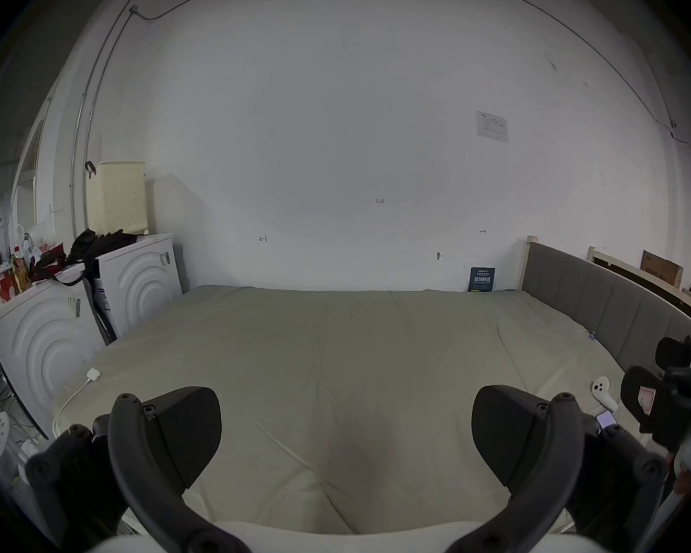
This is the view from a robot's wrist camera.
Please tell me the depth of the point at (x=228, y=120) as seen from the camera. Roughly is fine.

1001 mm

depth check: the point at (x=374, y=251) vs the point at (x=299, y=463), which is farther

The point at (x=374, y=251)

Please compute the straight-line distance between the point at (x=365, y=289) and the point at (x=374, y=251). Roughly is fine.

226 mm

Distance of the point at (x=472, y=279) relative to the point at (x=391, y=147)? Roughly is fine.

889 mm

How far away does the point at (x=391, y=147) sit from the point where this was shot? Roughly is fine.

1028 mm

Roughly how far is the point at (x=228, y=120) from the point at (x=220, y=158) in the actual scene? Roughly is fine.

247 mm

From the camera, how far is the point at (x=472, y=279)? Roughly is fine.

1221 mm

Quick one: depth of the point at (x=365, y=289)? Roughly is fine.

1270 mm

